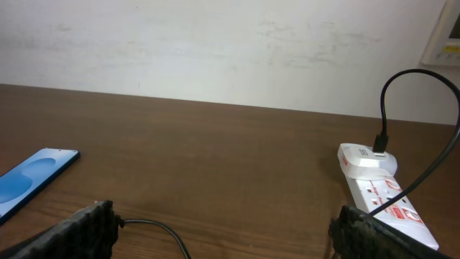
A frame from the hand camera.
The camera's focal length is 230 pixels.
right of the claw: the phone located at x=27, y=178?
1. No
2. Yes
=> 1. No
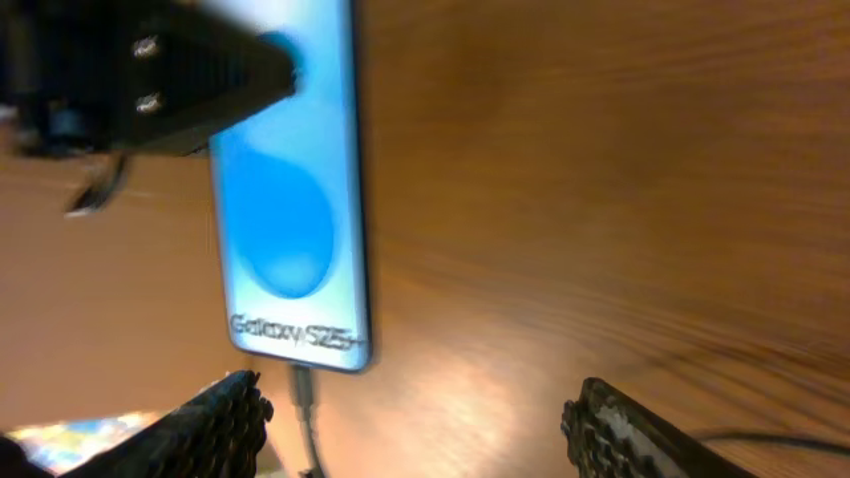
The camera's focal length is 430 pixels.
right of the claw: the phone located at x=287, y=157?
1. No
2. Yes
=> 1. No
